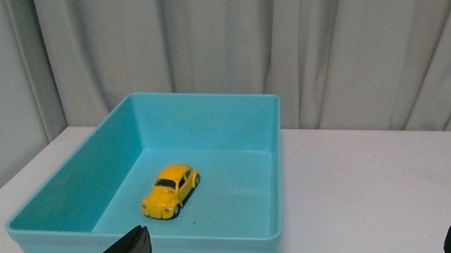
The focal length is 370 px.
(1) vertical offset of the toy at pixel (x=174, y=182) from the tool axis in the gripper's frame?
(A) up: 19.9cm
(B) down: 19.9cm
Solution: B
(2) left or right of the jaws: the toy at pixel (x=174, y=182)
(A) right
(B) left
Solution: B
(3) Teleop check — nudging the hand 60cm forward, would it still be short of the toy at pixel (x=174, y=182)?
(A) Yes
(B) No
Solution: B
